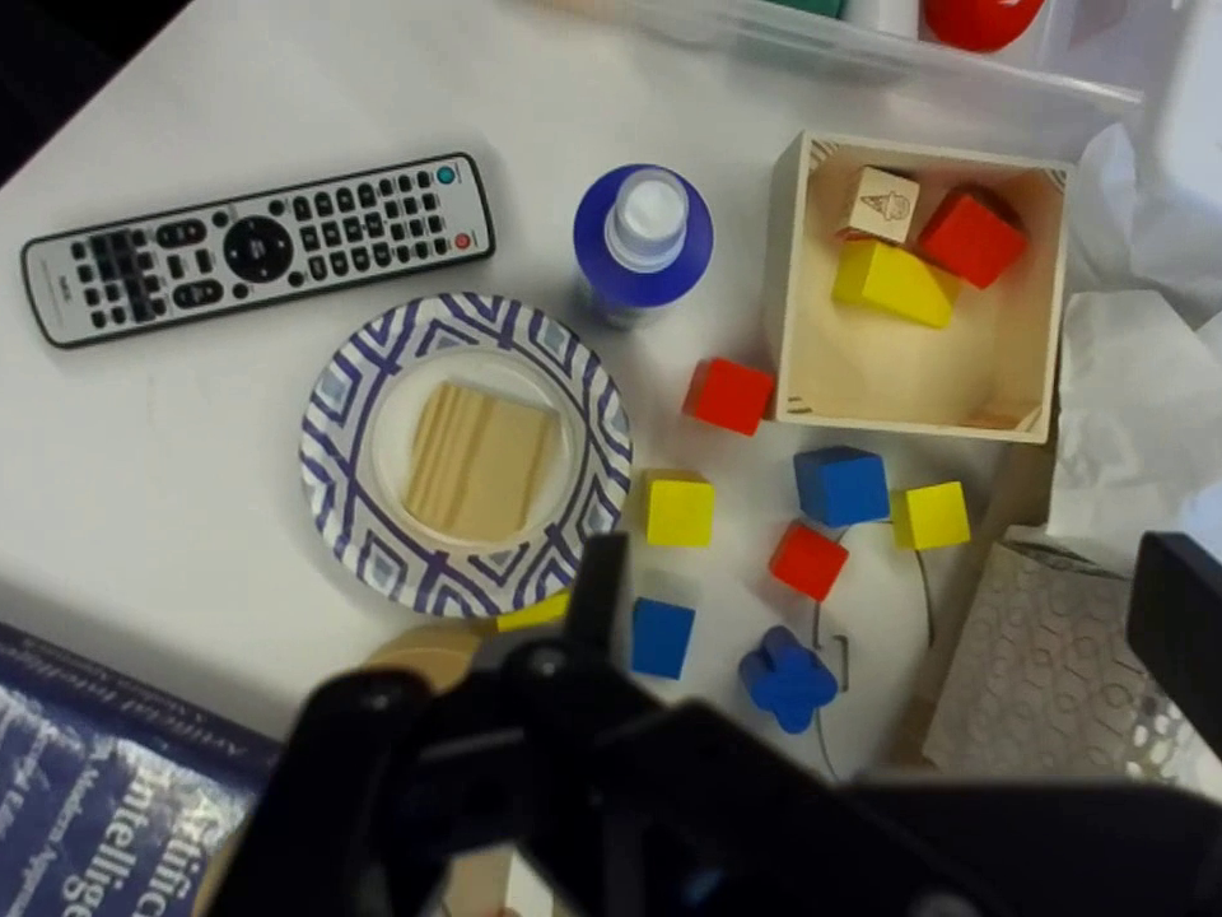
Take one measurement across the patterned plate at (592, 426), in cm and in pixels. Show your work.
True size ~ 15.0 cm
Opposite edges: (364, 581), (564, 325)
Size in the image = sqrt((564 - 364)**2 + (581 - 325)**2) = 325 px
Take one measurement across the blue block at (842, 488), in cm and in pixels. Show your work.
True size ~ 3.9 cm
Opposite edges: (835, 447), (849, 525)
Size in the image = sqrt((849 - 835)**2 + (525 - 447)**2) = 79 px
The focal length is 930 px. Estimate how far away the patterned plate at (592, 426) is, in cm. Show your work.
Distance from the camera = focal length * true size / size in the image = 930 * 15.0 / 325 = 42.9 cm
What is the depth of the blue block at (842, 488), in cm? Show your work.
Distance from the camera = focal length * true size / size in the image = 930 * 3.9 / 79 = 45.9 cm
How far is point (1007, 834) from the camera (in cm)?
8.9
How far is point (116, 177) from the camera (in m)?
0.430
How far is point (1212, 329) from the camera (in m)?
0.483
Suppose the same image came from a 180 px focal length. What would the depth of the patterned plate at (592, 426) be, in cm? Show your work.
Distance from the camera = focal length * true size / size in the image = 180 * 15.0 / 325 = 8.3 cm
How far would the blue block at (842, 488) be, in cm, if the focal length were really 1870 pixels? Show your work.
Distance from the camera = focal length * true size / size in the image = 1870 * 3.9 / 79 = 92.3 cm
